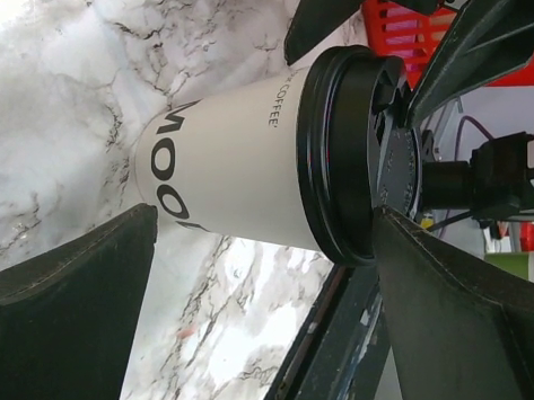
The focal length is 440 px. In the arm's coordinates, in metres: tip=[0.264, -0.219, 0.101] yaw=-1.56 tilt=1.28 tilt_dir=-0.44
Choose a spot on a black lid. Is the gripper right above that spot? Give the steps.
Black lid: pixel (359, 163)
Going straight down, the gripper lands at: (102, 220)
Gap right in the picture ~ 0.013 m
Gap up in the picture ~ 0.017 m
Picture right, in the arm's axes = (cos(yaw), sin(yaw)) = (cos(-1.56), sin(-1.56)) = (0.011, -1.000)
Picture up, in the arm's axes = (-sin(yaw), cos(yaw)) = (1.000, 0.011)
Move = gap right * picture right + gap up * picture up = 0.013 * (0.011, -1.000) + 0.017 * (1.000, 0.011) = (0.017, -0.013) m
Target = tip + move = (0.264, -0.219) + (0.017, -0.013) = (0.281, -0.232) m
Distance to move = sqrt(0.017**2 + (-0.013)**2) = 0.021 m
Lined up (within 0.02 m)? 0.021 >= 0.02, so no
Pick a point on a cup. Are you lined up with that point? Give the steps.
Cup: pixel (286, 160)
Going straight down, the gripper lands at: (102, 220)
Gap right in the picture ~ 0.006 m
Gap up in the picture ~ 0.020 m
Picture right, in the arm's axes = (cos(yaw), sin(yaw)) = (cos(-1.56), sin(-1.56)) = (0.011, -1.000)
Picture up, in the arm's axes = (-sin(yaw), cos(yaw)) = (1.000, 0.011)
Move = gap right * picture right + gap up * picture up = 0.006 * (0.011, -1.000) + 0.020 * (1.000, 0.011) = (0.020, -0.006) m
Target = tip + move = (0.264, -0.219) + (0.020, -0.006) = (0.284, -0.225) m
Distance to move = sqrt(0.020**2 + (-0.006)**2) = 0.021 m
Lined up (within 0.02 m)? 0.021 >= 0.02, so no
